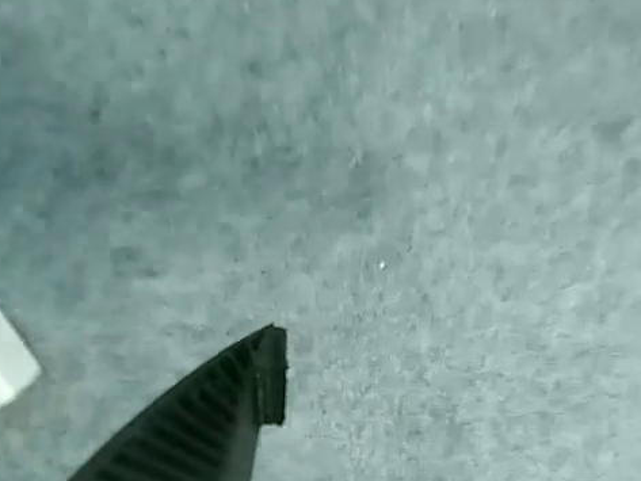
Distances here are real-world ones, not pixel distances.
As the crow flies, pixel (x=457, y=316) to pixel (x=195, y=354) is 87 millimeters.
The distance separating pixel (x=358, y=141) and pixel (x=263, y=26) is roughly 43 millimeters.
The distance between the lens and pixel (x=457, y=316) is 200 millimeters.
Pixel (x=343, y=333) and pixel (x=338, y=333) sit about 2 millimeters from each other.
